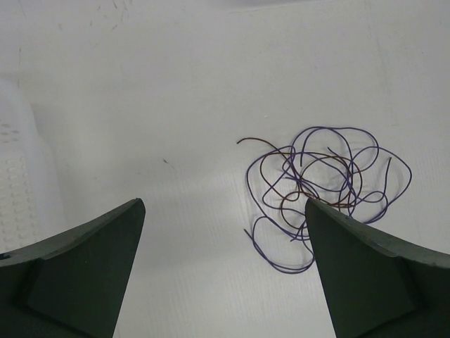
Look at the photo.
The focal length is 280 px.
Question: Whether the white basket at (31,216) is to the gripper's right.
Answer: No.

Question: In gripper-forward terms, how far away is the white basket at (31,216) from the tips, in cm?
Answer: 8.8 cm.

